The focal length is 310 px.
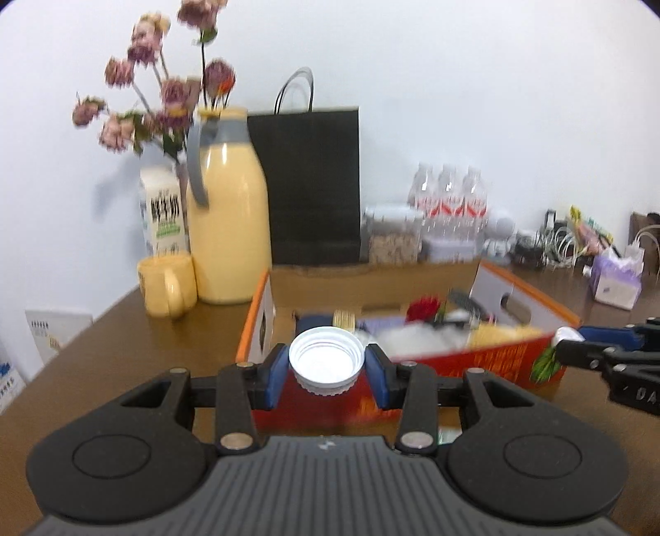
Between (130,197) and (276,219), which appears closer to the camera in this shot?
(276,219)

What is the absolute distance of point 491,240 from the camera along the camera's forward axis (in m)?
0.688

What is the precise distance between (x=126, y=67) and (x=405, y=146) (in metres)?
0.627

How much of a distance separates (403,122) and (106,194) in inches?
30.73

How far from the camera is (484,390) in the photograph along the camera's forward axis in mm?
80

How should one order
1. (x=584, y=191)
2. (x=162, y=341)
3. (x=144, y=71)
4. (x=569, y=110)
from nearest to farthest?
1. (x=162, y=341)
2. (x=144, y=71)
3. (x=569, y=110)
4. (x=584, y=191)

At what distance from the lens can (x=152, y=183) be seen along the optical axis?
19.16 inches

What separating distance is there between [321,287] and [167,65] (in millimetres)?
672

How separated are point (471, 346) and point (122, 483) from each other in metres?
0.279

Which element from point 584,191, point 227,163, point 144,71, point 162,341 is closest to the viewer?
point 162,341

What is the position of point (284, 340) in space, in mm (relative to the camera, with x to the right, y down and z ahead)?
(-53, 79, 369)

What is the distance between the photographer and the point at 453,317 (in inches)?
11.93

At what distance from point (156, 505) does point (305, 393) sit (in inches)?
7.27

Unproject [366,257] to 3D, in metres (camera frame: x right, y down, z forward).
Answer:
(0.082, -0.039, 0.664)

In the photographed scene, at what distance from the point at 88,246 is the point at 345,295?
772 millimetres

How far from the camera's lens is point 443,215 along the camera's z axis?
652 millimetres

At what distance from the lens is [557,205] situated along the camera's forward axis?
2.286ft

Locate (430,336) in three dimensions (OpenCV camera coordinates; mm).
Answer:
(98, 58, 283)

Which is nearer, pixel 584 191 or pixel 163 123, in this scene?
pixel 163 123

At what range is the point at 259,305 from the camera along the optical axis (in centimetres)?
31.7

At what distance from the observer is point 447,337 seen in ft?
0.930

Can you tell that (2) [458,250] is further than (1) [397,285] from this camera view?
Yes

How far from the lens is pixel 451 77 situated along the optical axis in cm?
59.0
